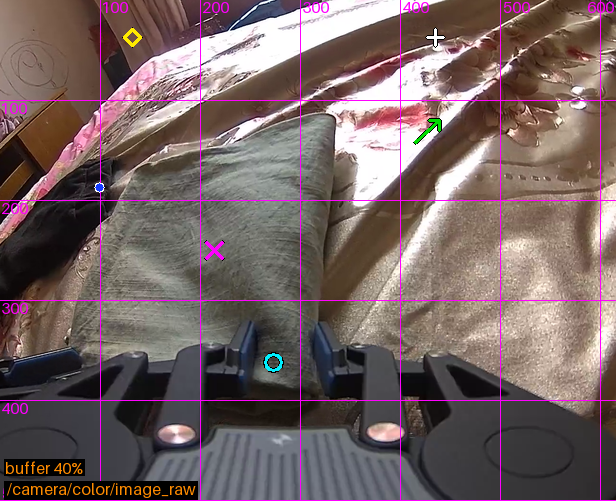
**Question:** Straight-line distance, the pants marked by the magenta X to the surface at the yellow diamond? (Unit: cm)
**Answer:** About 231.2 cm.

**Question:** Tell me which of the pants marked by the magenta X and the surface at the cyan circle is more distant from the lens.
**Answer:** The pants marked by the magenta X.

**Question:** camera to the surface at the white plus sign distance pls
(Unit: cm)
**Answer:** About 39.0 cm.

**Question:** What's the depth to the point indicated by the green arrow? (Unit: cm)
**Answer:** About 25.5 cm.

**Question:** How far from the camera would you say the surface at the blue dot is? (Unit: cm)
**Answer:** About 38.4 cm.

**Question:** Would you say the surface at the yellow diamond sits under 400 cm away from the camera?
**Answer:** Yes.

